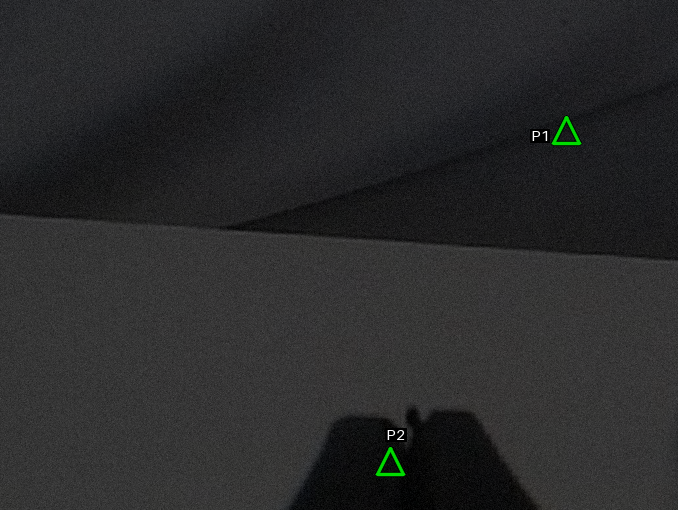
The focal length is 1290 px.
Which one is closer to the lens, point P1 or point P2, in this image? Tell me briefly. Point P2, it seems.
